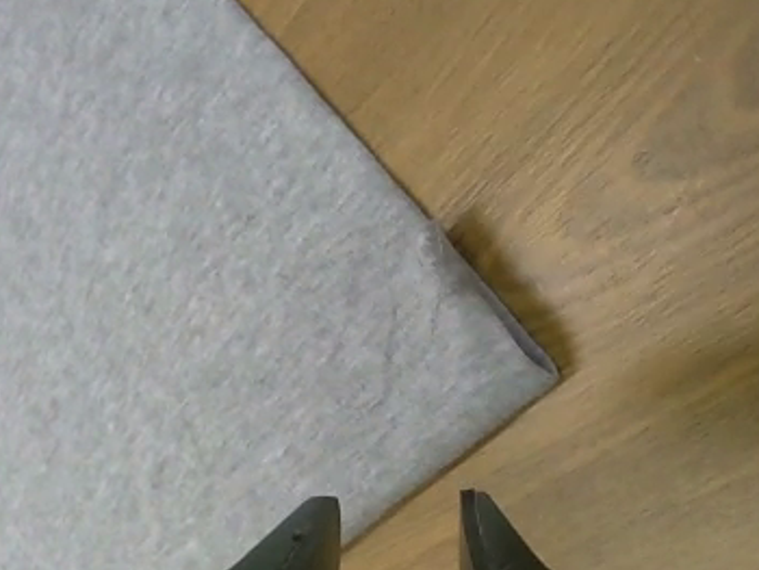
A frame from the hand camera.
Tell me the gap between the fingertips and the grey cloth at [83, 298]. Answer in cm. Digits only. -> 17.4
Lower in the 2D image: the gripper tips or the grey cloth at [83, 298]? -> the gripper tips
